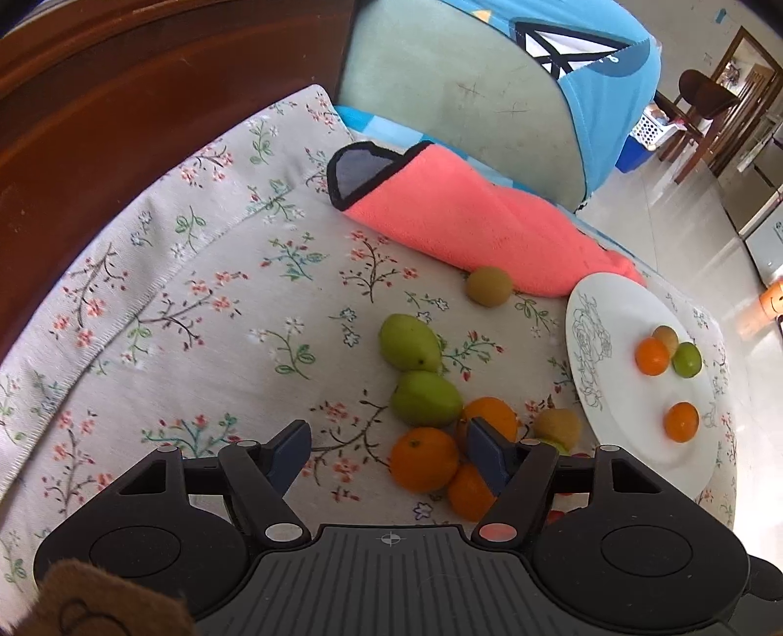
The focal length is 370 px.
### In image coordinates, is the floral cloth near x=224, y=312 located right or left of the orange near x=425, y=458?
left

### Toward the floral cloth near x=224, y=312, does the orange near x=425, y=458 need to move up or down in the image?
up

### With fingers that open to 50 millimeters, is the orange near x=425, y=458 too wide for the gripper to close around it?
No

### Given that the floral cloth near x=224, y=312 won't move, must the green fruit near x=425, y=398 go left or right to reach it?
left

